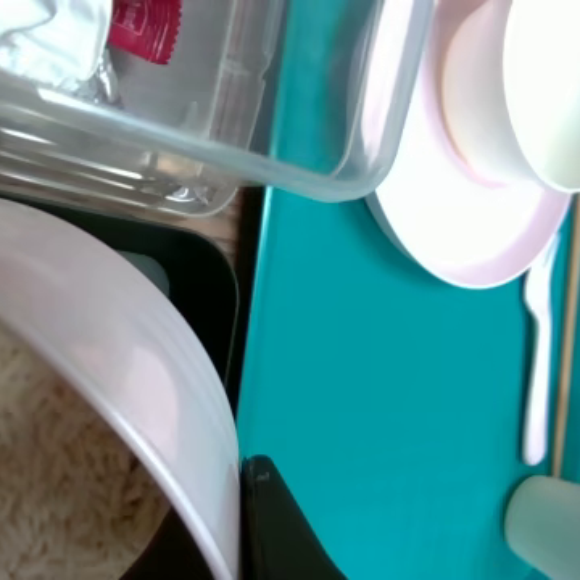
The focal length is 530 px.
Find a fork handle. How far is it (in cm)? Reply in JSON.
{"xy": [537, 408], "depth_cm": 35.4}
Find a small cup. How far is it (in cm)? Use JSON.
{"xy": [537, 66], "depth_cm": 27.6}
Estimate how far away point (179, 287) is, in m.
0.221
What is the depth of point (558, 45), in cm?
27.5
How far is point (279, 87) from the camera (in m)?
0.236
